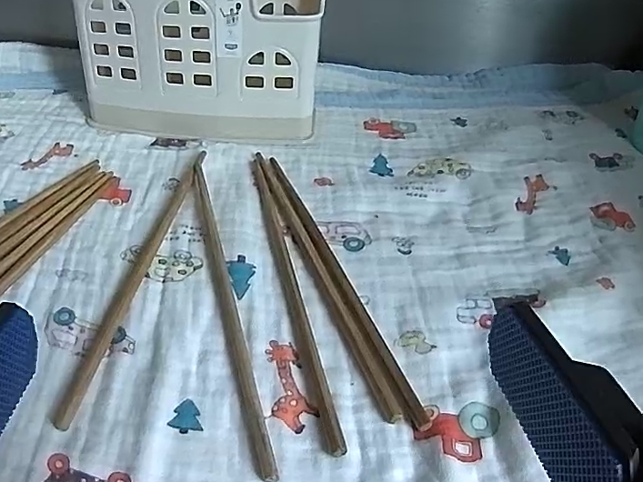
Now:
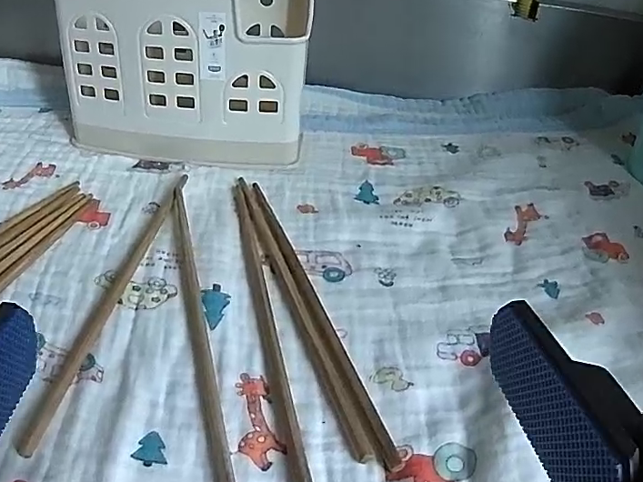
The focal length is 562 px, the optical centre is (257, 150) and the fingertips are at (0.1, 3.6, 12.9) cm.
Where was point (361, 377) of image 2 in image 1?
[386, 341]
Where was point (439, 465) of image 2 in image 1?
[465, 423]
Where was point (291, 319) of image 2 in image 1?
[315, 287]
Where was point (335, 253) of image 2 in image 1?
[353, 223]
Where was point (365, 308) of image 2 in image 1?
[385, 276]
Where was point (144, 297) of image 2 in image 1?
[170, 270]
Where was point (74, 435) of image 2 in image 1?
[109, 406]
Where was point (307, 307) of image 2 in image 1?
[330, 275]
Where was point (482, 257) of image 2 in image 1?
[495, 226]
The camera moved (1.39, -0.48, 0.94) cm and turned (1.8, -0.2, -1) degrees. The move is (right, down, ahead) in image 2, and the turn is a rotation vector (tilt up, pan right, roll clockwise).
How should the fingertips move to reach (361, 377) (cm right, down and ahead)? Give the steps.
Same point in image 1: (386, 341)
Lens distortion: large, but it has little effect on this depth
With the camera's turn undone = (386, 341) rotated by (-1.8, 0.2, 1) degrees = (386, 363)
Shift in x = 386 - 361 = 25 px
Pixels from centre = 386 - 257 = 129 px
Depth = (focal length · move right - pixels from centre · move ahead) / shift = (562 · 1.39 - 129 · 0.94) / 25 = (781.18 - 121.26) / 25 = 659.92 / 25 = 26.4 cm
Right of the camera ≈ 5.2 cm
Down from the camera ≈ 11.4 cm
From the fingertips = (right, down, depth) - fingertips = (5.2, 11.4, 26.4) - (0.1, 3.6, 12.9) = (5.1, 7.8, 13.5) cm
Between the fingers? no
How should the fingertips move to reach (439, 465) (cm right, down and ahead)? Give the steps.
Same point in image 1: (465, 423)
Lens distortion: large, but it has little effect on this depth
With the camera's turn undone = (465, 423) rotated by (-1.8, 0.2, 1) degrees = (466, 449)
Shift in x = 466 - 439 = 27 px
Pixels from centre = 466 - 257 = 209 px
Depth = (focal length · move right - pixels from centre · move ahead) / shift = (562 · 1.39 - 209 · 0.94) / 27 = (781.18 - 196.46) / 27 = 584.72 / 27 = 21.7 cm
Right of the camera ≈ 8.3 cm
Down from the camera ≈ 14.3 cm
From the fingertips = (right, down, depth) - fingertips = (8.3, 14.3, 21.7) - (0.1, 3.6, 12.9) = (8.2, 10.7, 8.8) cm
Between the fingers? no
